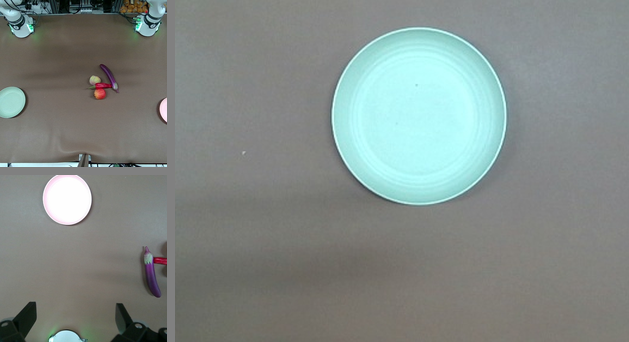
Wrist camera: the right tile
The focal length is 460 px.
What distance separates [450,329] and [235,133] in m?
0.401

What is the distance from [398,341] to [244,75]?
421mm

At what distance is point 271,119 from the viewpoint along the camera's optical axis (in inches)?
24.84

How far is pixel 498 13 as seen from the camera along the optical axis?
1.976ft

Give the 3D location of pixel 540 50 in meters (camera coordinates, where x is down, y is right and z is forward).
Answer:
(-0.157, 0.183, 0.604)

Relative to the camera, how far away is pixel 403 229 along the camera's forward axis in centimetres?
63.7

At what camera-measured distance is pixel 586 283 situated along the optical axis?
0.632 m

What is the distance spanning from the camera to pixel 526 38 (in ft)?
1.980

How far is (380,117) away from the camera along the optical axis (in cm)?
62.1

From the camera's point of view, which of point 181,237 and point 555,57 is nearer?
point 555,57

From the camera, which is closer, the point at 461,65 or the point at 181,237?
the point at 461,65

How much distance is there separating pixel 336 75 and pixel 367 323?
346 mm

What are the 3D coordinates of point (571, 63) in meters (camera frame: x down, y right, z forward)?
(-0.142, 0.224, 0.604)

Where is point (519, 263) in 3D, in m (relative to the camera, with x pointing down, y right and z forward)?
(0.129, 0.165, 0.634)

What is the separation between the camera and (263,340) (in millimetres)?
663

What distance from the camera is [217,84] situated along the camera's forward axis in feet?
2.065

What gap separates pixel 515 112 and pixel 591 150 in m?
0.116

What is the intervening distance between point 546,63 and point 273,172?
392 millimetres

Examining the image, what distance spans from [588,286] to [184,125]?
23.58 inches

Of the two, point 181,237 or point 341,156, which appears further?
point 181,237

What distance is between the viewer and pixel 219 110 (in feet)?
2.076
